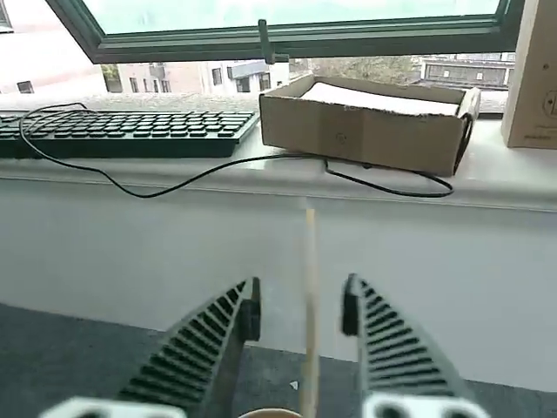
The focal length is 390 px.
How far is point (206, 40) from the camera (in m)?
0.82
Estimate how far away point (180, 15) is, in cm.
81.2
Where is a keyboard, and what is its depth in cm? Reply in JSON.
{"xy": [122, 131], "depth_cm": 44.6}
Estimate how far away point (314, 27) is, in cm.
77.7
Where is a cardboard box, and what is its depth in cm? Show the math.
Location: (365, 121)
Edge pixels: (260, 116), (470, 133)
Apparent size = sqrt((470 - 260)**2 + (133 - 116)**2) = 211 px
Physical size ~ 18.9 cm
Depth = focal length * physical size / apparent size = 390 * 18.9 / 211 = 34.9 cm
